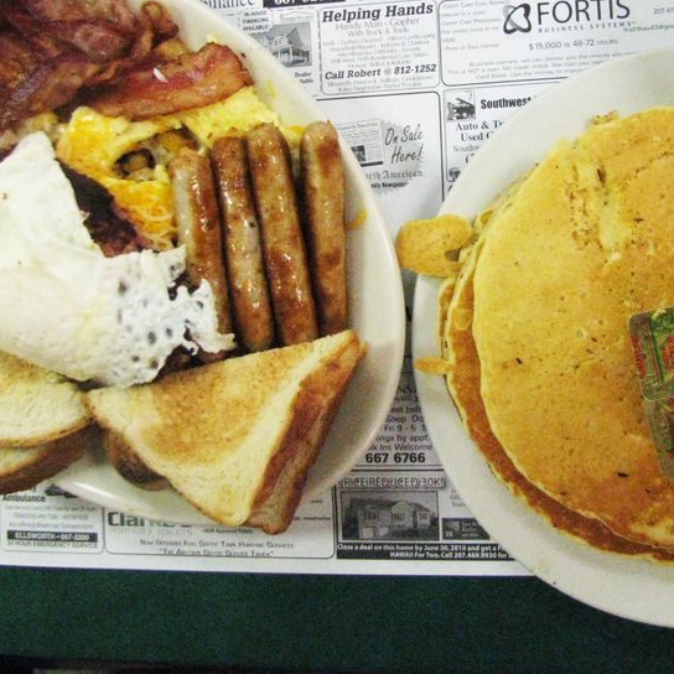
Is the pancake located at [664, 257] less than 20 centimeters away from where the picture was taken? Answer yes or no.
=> no
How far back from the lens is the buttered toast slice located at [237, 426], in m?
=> Close to 0.433 meters.
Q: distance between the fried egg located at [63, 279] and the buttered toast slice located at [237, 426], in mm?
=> Somewhere around 93 millimeters.
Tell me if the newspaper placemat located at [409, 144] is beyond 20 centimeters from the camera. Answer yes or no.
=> yes
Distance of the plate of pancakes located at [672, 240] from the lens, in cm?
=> 41.5 centimeters.
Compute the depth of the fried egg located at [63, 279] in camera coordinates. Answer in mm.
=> The fried egg located at [63, 279] sits about 419 millimeters away.
